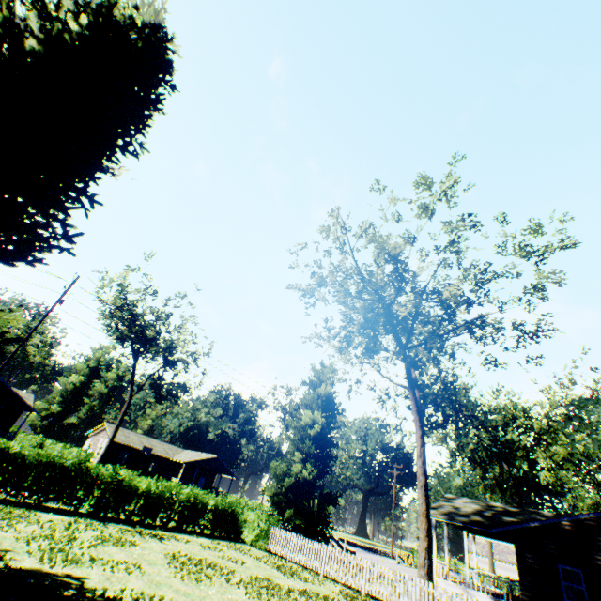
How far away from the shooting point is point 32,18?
27.8 ft

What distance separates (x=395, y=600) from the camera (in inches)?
542

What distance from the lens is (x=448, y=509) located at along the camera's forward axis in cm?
2312

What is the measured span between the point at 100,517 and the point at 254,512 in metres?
9.41

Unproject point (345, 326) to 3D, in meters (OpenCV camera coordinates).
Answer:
(3.82, 2.21, 25.75)

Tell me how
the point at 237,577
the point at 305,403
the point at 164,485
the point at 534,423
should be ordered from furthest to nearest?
the point at 534,423, the point at 305,403, the point at 164,485, the point at 237,577

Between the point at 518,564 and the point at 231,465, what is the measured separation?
2372 inches

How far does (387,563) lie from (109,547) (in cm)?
3500

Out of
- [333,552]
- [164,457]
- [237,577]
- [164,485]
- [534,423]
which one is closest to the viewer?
[237,577]

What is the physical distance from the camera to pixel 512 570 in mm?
44594

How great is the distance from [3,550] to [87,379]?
76743 millimetres

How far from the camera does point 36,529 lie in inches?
402

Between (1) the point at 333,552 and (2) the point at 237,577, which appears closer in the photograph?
(2) the point at 237,577

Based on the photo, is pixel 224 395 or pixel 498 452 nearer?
pixel 498 452

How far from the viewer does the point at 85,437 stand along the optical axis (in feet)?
236

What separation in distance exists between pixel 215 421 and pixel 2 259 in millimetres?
67586

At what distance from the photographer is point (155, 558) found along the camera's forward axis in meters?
11.0

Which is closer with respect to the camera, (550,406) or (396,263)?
(396,263)

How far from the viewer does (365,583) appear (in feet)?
48.9

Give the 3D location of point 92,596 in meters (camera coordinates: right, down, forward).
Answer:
(-4.64, 6.61, 6.70)

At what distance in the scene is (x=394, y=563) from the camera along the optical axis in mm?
36312

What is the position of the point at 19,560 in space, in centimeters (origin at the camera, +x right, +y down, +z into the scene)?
(-710, 655, 759)

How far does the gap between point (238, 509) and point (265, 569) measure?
792 centimetres
